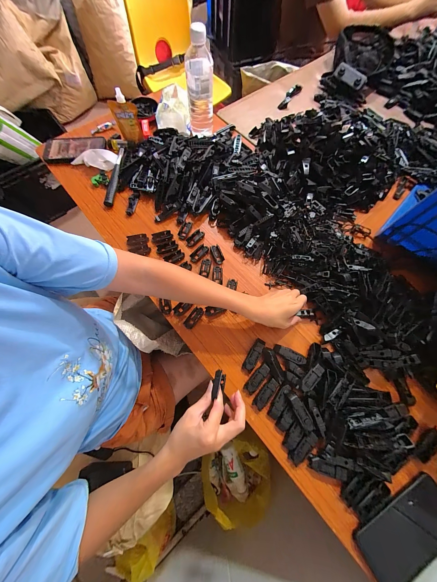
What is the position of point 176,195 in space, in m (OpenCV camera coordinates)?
(-0.104, -0.239, 0.505)

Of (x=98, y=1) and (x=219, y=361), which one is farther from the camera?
(x=98, y=1)

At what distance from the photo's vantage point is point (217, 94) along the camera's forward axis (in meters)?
1.026

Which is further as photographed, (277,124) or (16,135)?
(16,135)

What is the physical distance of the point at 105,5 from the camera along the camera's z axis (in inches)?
50.85

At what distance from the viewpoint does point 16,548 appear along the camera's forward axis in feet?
0.604

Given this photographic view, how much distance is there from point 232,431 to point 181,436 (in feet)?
0.242

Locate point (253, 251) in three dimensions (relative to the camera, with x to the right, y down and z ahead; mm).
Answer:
(82, -92, 467)

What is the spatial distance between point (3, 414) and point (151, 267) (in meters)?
0.220

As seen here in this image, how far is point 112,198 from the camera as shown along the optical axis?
0.522 meters

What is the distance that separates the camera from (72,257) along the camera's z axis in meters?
0.245

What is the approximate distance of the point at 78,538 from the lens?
0.258m

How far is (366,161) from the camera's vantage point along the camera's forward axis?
512 mm

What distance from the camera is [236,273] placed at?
467mm

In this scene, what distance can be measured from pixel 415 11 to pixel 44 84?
1.590 meters

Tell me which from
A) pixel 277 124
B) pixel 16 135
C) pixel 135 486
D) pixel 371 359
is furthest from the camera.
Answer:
pixel 16 135

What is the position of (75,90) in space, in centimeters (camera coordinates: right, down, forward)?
(-103.2, -145.4, 146.6)

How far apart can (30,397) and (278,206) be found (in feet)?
1.679

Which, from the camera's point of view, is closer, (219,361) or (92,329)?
(92,329)

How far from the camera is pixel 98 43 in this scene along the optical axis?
135.4 cm

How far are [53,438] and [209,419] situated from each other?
0.604 feet

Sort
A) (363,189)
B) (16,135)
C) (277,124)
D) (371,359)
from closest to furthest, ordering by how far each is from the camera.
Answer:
(371,359)
(363,189)
(277,124)
(16,135)

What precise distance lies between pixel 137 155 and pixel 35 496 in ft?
2.194
